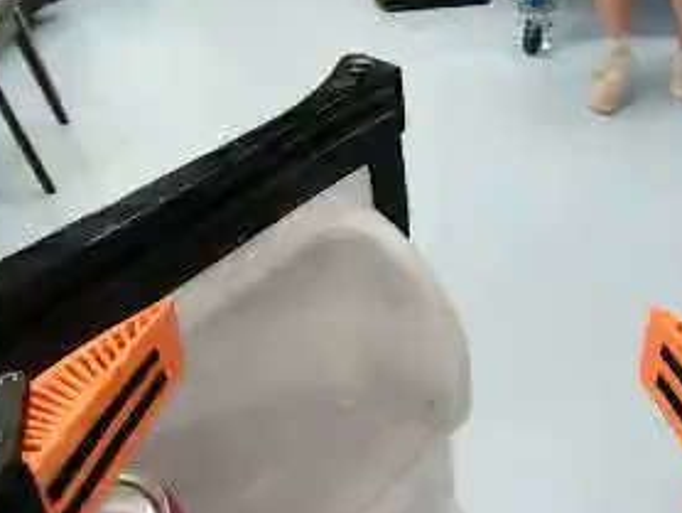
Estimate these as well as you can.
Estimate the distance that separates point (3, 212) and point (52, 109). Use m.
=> 0.49 meters
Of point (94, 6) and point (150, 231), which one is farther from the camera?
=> point (94, 6)
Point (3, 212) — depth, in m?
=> 1.71 meters
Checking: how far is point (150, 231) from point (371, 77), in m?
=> 0.12 meters
